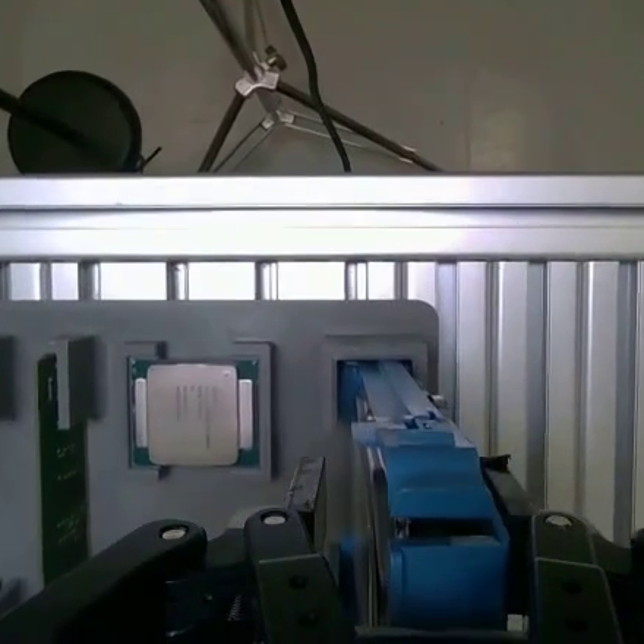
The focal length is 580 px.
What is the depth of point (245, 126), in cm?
100.5
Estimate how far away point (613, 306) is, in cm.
26.2
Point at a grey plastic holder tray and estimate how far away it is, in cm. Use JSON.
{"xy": [299, 340], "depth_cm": 25.4}
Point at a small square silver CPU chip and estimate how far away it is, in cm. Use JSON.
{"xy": [192, 420], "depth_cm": 24.1}
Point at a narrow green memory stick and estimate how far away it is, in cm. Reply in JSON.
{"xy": [65, 505], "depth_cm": 23.8}
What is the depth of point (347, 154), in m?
1.009
